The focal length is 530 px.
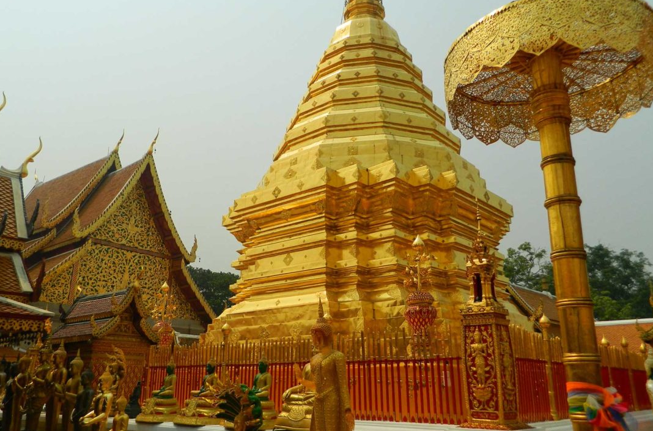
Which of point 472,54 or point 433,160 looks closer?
point 472,54

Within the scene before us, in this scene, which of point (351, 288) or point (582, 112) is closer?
point (582, 112)

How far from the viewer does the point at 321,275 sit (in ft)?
28.8

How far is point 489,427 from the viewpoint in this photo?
167 inches

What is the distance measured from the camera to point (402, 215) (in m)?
9.16

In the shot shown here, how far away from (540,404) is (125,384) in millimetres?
6462

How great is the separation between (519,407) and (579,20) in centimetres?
326

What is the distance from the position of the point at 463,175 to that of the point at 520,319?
2.78 meters

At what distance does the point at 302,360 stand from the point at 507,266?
89.9 feet

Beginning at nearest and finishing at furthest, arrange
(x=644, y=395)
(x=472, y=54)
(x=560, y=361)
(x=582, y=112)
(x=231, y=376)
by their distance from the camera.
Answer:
(x=472, y=54) → (x=582, y=112) → (x=560, y=361) → (x=231, y=376) → (x=644, y=395)

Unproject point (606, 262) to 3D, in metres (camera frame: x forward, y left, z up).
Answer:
(29.55, -15.51, -2.59)

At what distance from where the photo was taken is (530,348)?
5.36 metres

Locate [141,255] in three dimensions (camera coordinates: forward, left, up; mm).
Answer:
(15268, 5281, -1144)

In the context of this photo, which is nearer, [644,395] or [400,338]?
[400,338]

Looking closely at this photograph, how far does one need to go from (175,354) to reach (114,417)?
295 centimetres

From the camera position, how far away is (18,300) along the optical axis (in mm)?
7260

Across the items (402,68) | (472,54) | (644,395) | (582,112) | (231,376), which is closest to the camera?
(472,54)

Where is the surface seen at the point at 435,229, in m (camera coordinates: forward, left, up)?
(9.23, -1.89, -0.25)

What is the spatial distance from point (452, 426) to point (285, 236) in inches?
218

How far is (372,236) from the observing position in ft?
29.5

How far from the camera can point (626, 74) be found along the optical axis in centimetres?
433

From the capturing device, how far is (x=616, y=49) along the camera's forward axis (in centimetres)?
345

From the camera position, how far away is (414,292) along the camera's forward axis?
6.62m
